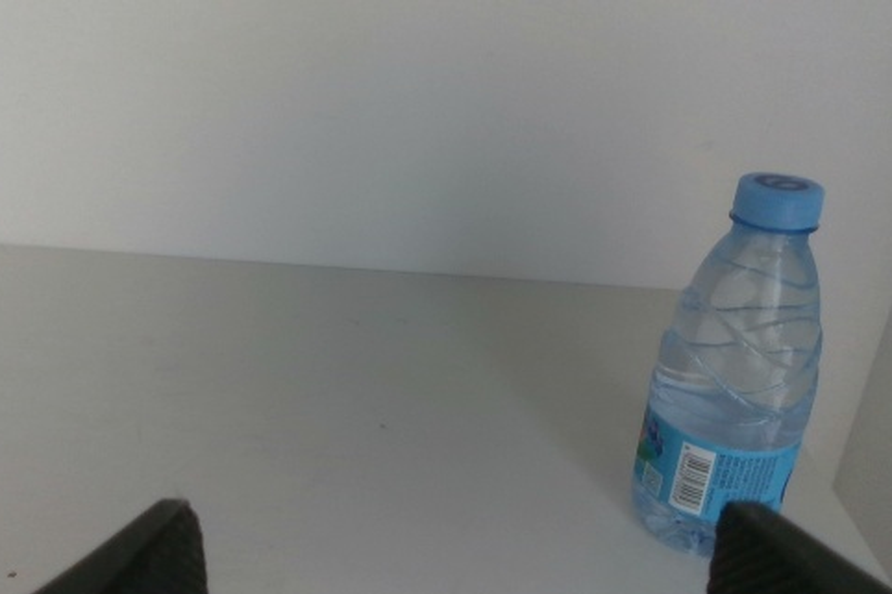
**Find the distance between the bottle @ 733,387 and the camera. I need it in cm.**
about 33.7 centimetres

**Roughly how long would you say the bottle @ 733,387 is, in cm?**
about 16.4 centimetres

